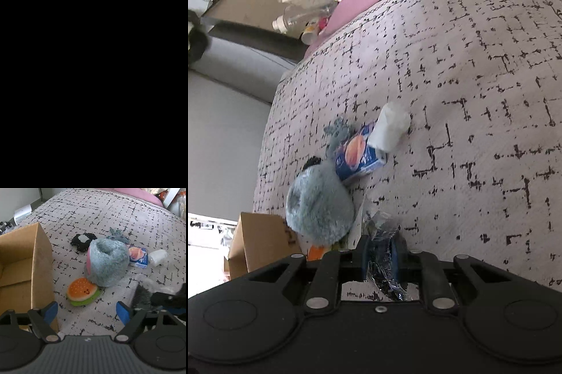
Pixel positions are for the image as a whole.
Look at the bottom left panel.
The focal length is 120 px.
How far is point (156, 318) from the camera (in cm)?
7.8
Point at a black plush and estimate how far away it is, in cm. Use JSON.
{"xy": [83, 241], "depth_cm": 27.6}
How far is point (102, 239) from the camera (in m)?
0.216
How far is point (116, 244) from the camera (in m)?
0.206
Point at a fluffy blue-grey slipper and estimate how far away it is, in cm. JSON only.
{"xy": [107, 262], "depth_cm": 18.5}
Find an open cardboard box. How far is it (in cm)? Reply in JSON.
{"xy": [8, 273], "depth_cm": 25.4}
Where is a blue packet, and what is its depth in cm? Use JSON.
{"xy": [138, 257], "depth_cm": 23.7}
